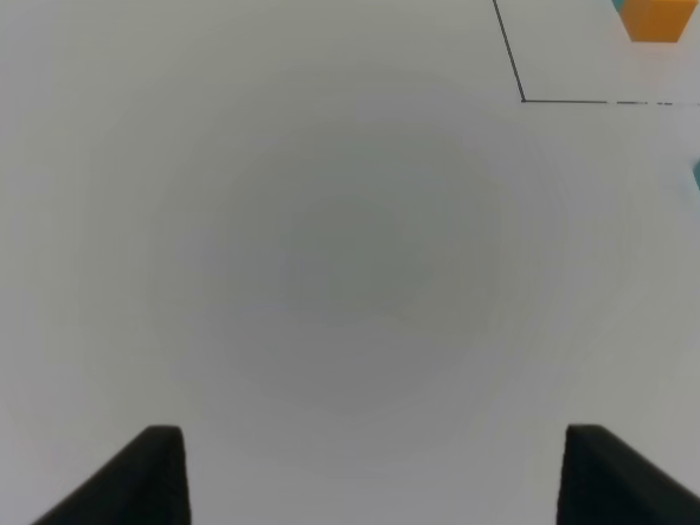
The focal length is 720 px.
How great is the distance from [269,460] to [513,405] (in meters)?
0.113

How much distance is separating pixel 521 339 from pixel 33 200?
0.858ft

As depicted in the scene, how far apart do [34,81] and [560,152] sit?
31.8cm

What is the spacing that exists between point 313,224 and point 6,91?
203 millimetres

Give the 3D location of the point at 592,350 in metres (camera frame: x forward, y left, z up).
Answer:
(0.350, -0.119, -0.043)

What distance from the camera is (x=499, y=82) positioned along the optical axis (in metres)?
0.468

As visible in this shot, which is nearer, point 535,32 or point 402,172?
point 402,172

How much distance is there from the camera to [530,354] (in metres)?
0.346

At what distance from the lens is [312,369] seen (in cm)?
33.4

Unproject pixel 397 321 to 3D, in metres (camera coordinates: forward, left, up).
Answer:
(0.353, -0.023, -0.029)

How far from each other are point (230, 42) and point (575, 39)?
0.770 feet

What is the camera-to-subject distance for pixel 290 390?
1.073ft

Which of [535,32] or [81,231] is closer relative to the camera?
[81,231]

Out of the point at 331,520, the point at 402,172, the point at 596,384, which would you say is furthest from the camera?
the point at 402,172

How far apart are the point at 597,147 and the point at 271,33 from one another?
222 mm

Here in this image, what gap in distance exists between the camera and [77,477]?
297mm

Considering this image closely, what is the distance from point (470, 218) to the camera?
0.397m

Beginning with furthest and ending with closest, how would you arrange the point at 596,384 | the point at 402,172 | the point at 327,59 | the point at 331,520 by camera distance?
the point at 327,59
the point at 402,172
the point at 596,384
the point at 331,520

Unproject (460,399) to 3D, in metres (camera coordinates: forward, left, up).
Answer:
(0.330, -0.051, -0.063)

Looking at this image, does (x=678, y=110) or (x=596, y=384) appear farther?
(x=678, y=110)

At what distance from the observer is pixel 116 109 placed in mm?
429

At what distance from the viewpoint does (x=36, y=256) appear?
0.362m

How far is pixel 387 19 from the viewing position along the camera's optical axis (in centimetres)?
49.8
